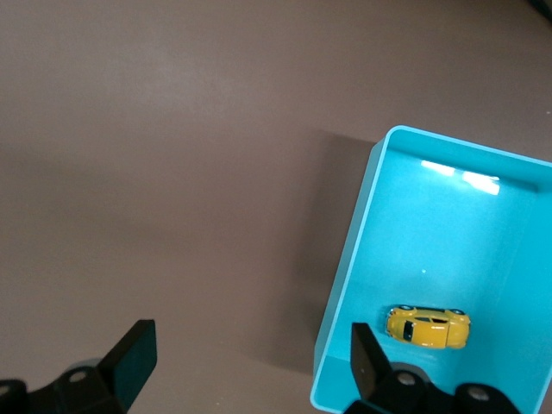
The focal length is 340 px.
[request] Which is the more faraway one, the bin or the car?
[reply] the car
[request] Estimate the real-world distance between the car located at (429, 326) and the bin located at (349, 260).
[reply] ~15.6 cm
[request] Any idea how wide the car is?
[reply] ~4.7 cm
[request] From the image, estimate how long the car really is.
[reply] ~10.2 cm
